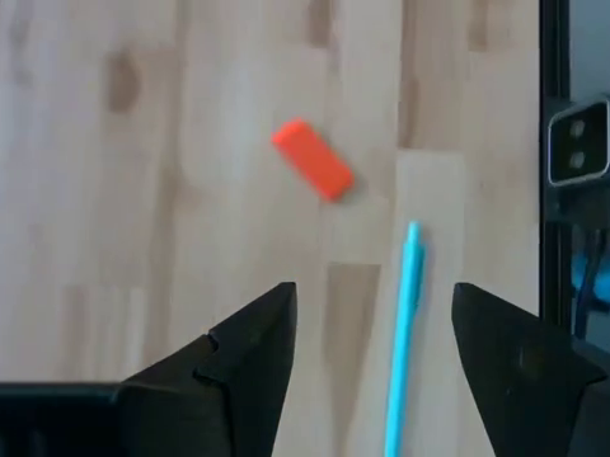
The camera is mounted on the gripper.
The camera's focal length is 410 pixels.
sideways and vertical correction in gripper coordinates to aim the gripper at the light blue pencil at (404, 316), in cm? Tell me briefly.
Move 2.4 cm to the right and 7.1 cm down.
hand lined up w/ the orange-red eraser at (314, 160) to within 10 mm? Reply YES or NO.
NO
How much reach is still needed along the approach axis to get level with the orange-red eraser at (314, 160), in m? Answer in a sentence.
Along the tool axis, the orange-red eraser at (314, 160) sits beyond the tool tip by 0.136 m.
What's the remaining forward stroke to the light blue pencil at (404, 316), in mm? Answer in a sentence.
Projected onto the approach axis, the distance from the fingertips to the light blue pencil at (404, 316) comes to 110 mm.
